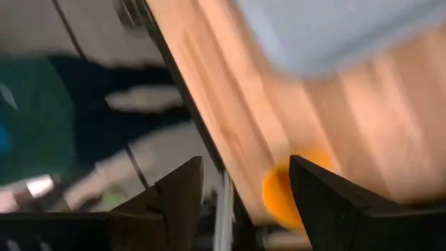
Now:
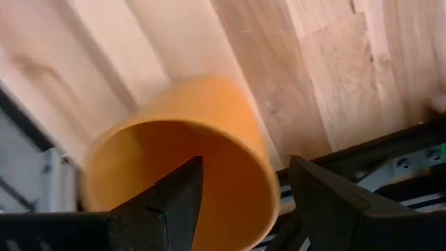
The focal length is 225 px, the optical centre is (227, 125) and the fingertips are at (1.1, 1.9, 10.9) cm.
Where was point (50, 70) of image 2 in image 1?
[234, 135]
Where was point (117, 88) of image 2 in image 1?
[264, 147]
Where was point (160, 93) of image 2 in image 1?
[285, 154]
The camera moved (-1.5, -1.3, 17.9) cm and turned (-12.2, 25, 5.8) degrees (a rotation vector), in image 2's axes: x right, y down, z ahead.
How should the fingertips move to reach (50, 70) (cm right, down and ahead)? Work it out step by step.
In image 1: (234, 135)
Lens distortion: small
With the camera's turn undone = (234, 135) rotated by (12.2, -25, -5.8) degrees = (128, 89)
Shift in x = 128 - 50 = 78 px
Pixels from centre = 128 - 227 = -99 px
Depth = (focal length * move right - pixels from centre * move ahead) / shift = (225 * (-1.5) - (-99) * 17.9) / 78 = (-337.5 - (-1772.1)) / 78 = 1434.6 / 78 = 18.4 cm
Right of the camera ~ -14.7 cm
Down from the camera ~ -4.5 cm
From the fingertips = (right, down, depth) - fingertips = (-14.7, -4.5, 18.4) - (1.1, 1.9, 10.9) = (-15.8, -6.4, 7.5) cm
Is that point where the fingertips would close? no
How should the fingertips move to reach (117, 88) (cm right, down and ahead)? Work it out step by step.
In image 1: (264, 147)
Lens distortion: small
With the camera's turn undone = (264, 147) rotated by (12.2, -25, -5.8) degrees = (163, 99)
Shift in x = 163 - 117 = 46 px
Pixels from centre = 163 - 227 = -64 px
Depth = (focal length * move right - pixels from centre * move ahead) / shift = (225 * (-1.5) - (-64) * 17.9) / 46 = (-337.5 - (-1145.6)) / 46 = 808.1 / 46 = 17.6 cm
Right of the camera = (x - centre x) * depth / focal length = (117 - 227) * 17.6 / 225 = -8.6 cm
Down from the camera = (y - centre y) * depth / focal length = (88 - 125) * 17.6 / 225 = -2.9 cm
From the fingertips = (right, down, depth) - fingertips = (-8.6, -2.9, 17.6) - (1.1, 1.9, 10.9) = (-9.7, -4.8, 6.7) cm
Is that point where the fingertips would close? no
